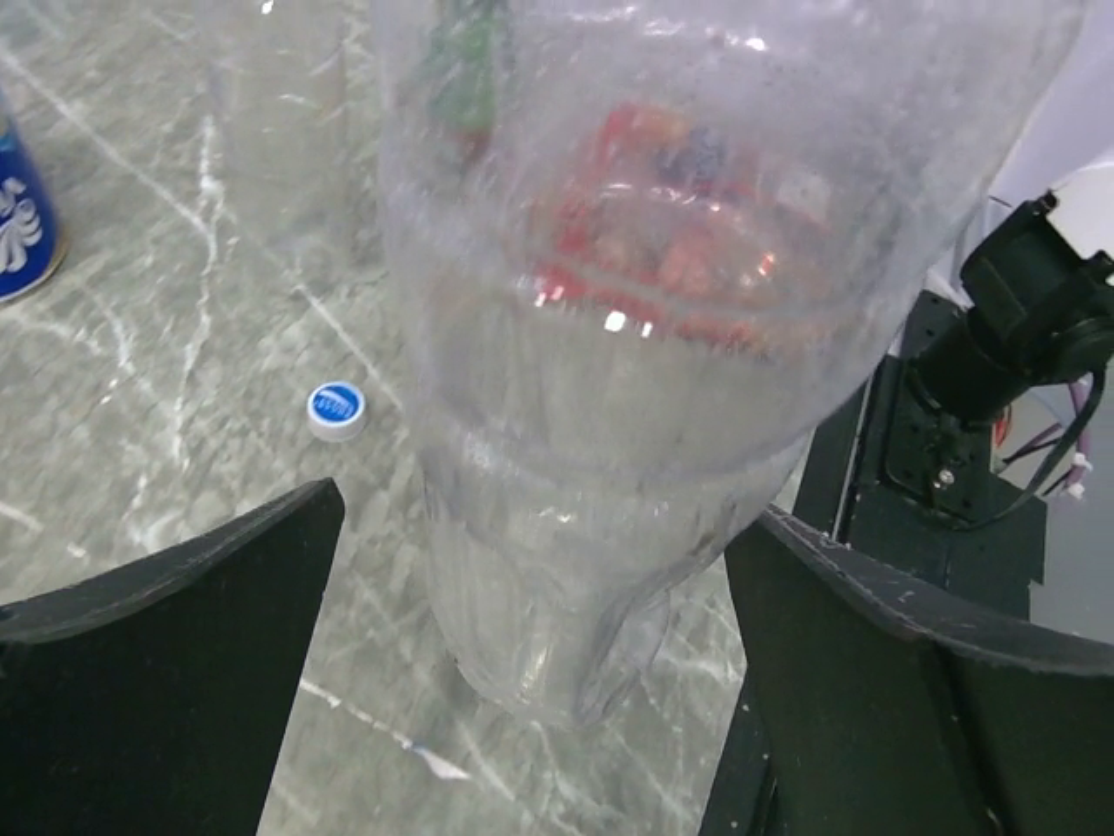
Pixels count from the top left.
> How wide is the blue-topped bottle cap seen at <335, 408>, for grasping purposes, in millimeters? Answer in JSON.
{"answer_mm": 30}
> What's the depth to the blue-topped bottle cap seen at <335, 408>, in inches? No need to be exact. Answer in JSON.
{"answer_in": 14}
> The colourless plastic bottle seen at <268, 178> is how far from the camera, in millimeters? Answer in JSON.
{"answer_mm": 439}
